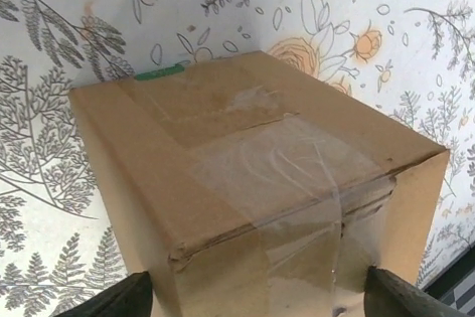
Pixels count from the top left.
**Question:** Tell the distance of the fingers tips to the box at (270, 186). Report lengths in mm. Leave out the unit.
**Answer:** 43

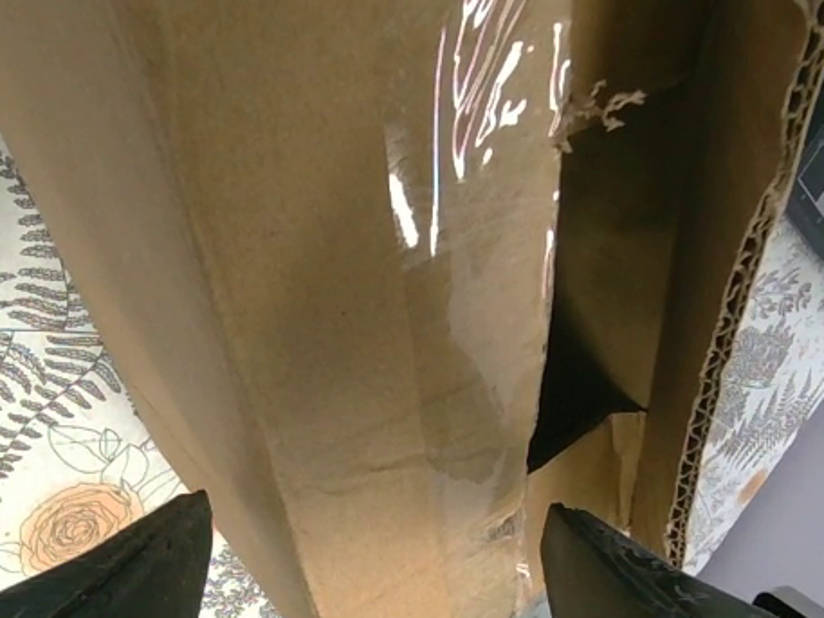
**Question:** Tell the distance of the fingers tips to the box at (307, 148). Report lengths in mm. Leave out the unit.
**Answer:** 82

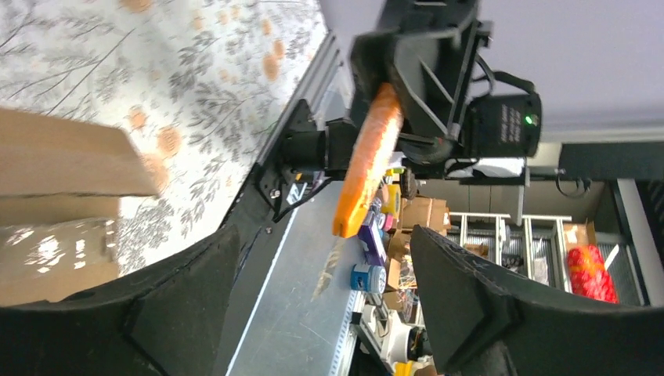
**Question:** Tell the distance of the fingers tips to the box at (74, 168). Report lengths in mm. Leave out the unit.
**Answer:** 106

